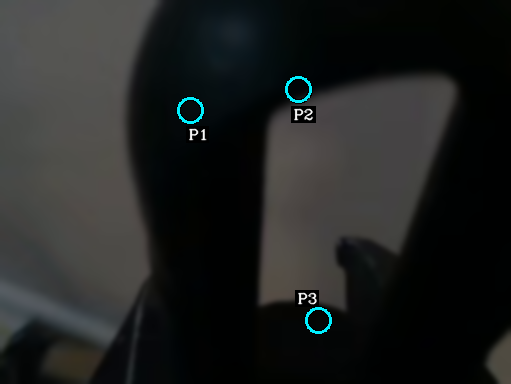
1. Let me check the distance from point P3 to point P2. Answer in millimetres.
38 mm
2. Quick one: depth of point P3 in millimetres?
84 mm
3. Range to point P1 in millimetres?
56 mm
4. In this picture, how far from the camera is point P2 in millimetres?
53 mm
